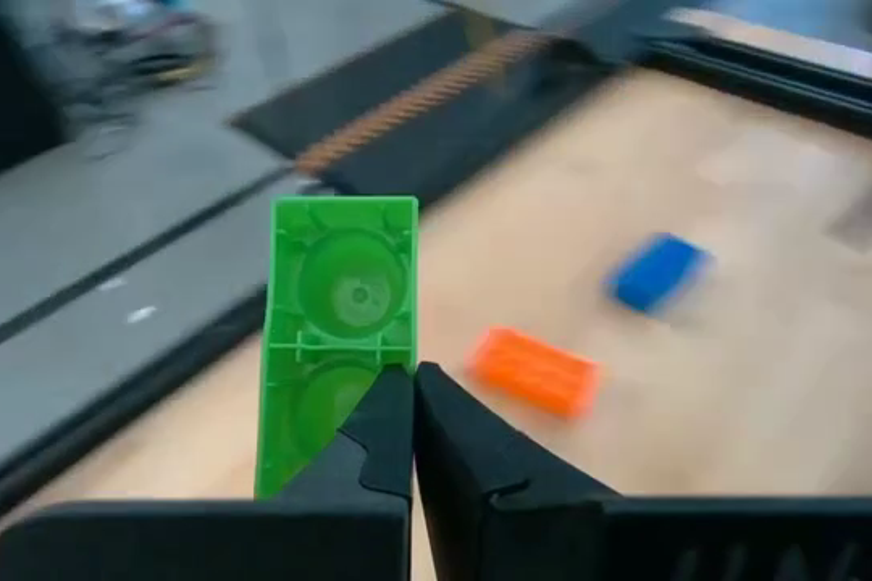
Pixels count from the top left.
If someone denied that the green block at <339, 328> is farther from the camera than the orange block at <538, 372>, would they be wrong or right?

right

To make the blue block at <667, 260>'s bounding box enclose the green block at <339, 328> as well, do you extend it on the right or left side?

left

Which direction word would mislead someone about where the orange block at <538, 372> is relative to the green block at <339, 328>, left or right?

left

If you stood where the camera is, facing the same way, which way, right or left, would you turn your head to look straight at the blue block at <667, 260>?

right

Would `dist(the orange block at <538, 372>) > dist(the green block at <339, 328>)` evaluate to true, with dist measured from the camera?

yes

